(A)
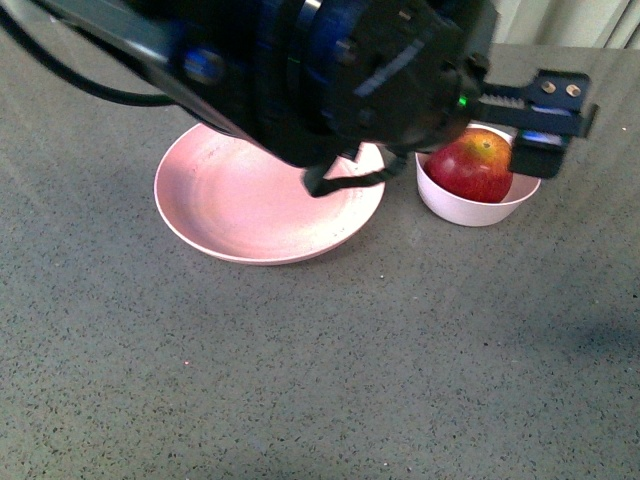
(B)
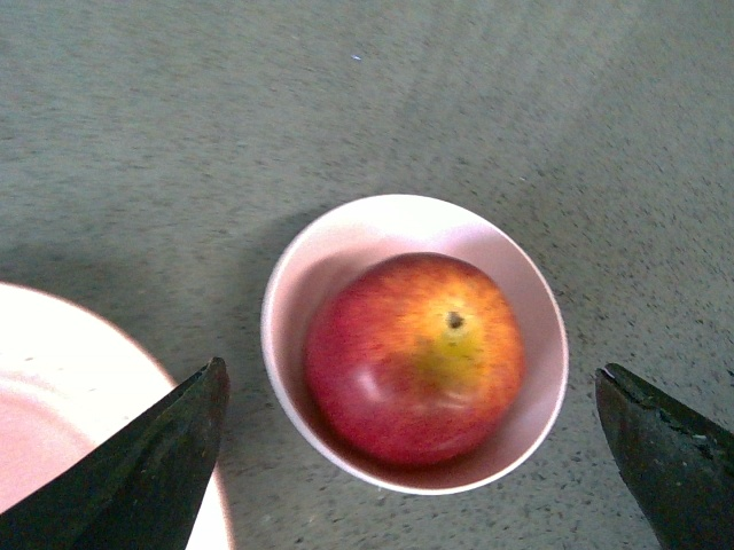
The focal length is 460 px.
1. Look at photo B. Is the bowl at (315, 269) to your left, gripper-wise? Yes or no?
Yes.
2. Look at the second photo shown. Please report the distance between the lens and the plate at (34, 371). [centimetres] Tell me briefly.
Measured from the camera, the plate at (34, 371) is 17.2 cm away.
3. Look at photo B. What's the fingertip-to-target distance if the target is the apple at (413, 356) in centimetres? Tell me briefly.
The apple at (413, 356) is located 3.7 cm from the end effector's fingertips.
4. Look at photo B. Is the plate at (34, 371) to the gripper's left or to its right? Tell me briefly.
To bring the tool in line with the plate at (34, 371), nudge it left.
